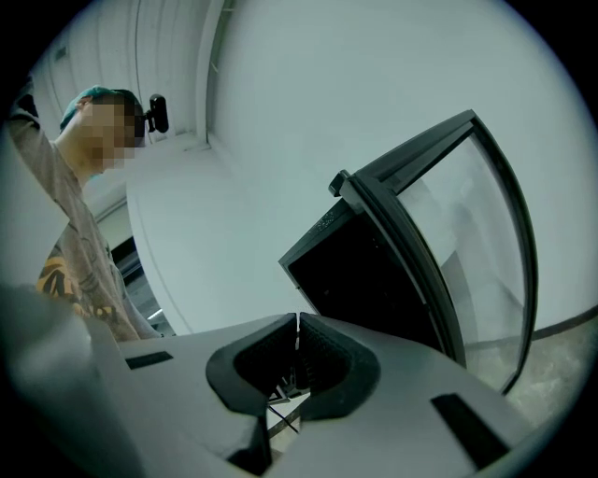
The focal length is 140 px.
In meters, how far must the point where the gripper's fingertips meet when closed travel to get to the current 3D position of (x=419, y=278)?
0.132

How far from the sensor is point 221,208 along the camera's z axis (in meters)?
1.096

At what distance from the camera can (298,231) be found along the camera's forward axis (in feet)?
3.281

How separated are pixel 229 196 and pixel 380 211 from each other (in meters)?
1.312

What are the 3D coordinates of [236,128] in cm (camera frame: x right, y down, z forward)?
(-54.3, -100.0, 98.9)

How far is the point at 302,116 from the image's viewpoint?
620mm

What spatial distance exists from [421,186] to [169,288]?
125.0 cm

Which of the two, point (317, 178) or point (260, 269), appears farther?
point (260, 269)

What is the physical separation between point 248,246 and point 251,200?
0.434 m

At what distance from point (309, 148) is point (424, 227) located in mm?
741

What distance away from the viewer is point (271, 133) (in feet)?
2.622

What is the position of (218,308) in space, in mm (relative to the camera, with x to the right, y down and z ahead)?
(-535, 447, 816)

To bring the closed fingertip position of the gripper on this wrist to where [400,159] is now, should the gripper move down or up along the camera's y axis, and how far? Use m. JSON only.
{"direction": "up", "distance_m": 0.142}

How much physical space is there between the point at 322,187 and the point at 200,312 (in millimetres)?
1089

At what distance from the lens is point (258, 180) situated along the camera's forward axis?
1063mm

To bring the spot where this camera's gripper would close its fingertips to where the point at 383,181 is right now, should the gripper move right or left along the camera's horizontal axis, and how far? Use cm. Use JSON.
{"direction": "right", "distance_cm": 9.2}

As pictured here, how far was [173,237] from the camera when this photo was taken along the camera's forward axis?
857 millimetres

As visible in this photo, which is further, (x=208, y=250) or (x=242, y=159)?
(x=242, y=159)

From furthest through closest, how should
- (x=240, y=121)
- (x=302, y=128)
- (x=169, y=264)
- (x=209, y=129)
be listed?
(x=209, y=129)
(x=240, y=121)
(x=169, y=264)
(x=302, y=128)

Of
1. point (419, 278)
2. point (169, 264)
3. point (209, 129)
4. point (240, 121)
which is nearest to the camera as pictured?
point (419, 278)

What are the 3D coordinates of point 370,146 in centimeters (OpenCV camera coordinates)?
(30.0, -39.9, 48.6)

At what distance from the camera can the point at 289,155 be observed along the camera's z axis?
787 mm

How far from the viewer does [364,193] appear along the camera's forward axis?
0.125 m

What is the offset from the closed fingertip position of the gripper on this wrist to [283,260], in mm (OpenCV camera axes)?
(-40, 7, 329)

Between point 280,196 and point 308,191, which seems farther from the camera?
point 280,196

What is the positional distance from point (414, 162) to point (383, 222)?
86 millimetres

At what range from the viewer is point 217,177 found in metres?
1.186
